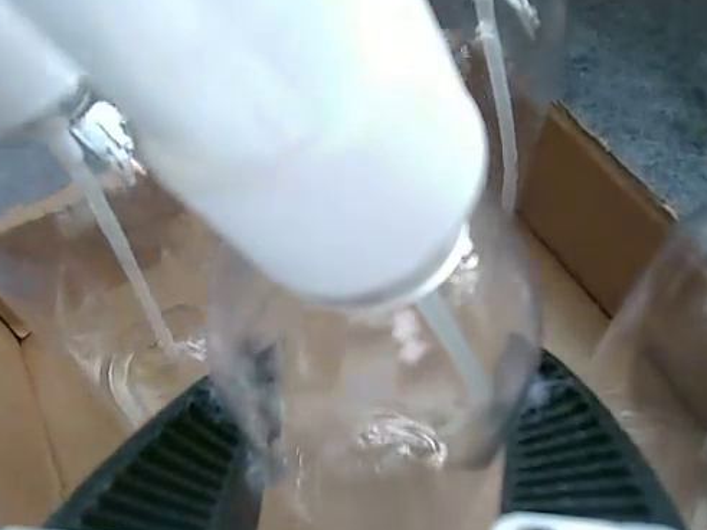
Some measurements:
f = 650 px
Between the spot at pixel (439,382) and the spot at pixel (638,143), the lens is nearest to the spot at pixel (439,382).
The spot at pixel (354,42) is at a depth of 6.0 cm.
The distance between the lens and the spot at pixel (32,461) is 15.2 cm.
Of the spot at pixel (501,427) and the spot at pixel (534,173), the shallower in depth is the spot at pixel (501,427).
